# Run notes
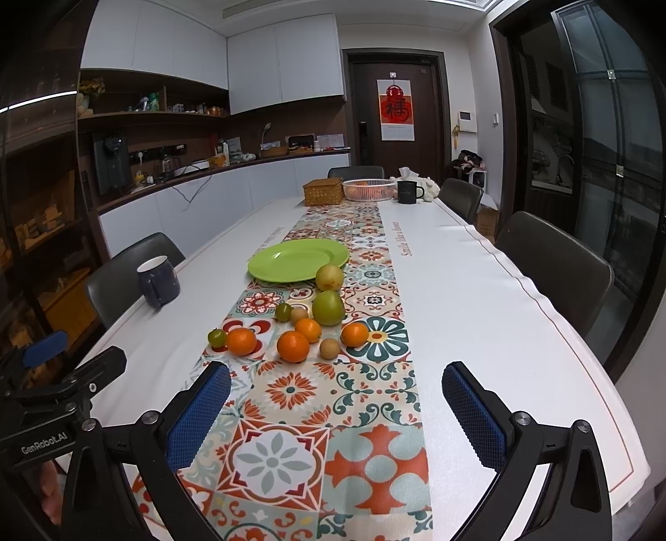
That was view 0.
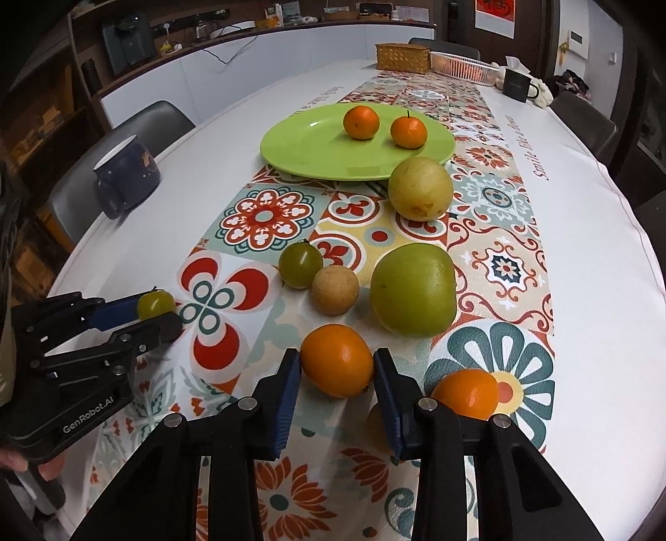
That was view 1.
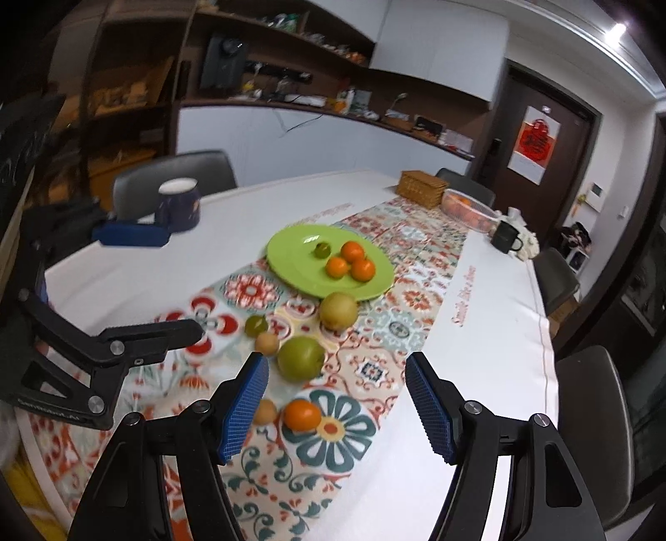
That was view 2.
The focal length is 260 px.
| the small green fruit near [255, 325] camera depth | 28.2 cm |
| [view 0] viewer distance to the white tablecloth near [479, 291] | 41.5 cm |
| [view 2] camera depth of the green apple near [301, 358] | 24.0 cm |
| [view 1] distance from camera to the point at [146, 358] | 14.5 cm |
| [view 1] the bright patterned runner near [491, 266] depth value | 16.2 cm |
